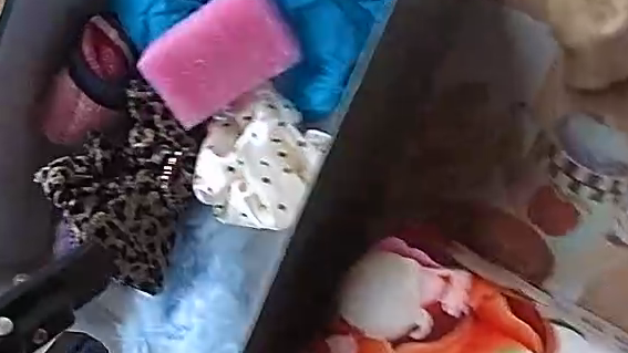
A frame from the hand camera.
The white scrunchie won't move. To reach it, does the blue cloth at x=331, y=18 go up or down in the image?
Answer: down
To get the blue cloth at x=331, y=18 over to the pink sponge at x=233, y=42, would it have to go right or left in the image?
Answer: left
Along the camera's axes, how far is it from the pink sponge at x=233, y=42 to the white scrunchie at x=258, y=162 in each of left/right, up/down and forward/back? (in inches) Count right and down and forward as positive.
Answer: 0.5, 2.1, -0.1
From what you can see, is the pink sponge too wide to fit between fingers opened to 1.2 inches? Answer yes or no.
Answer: Yes.
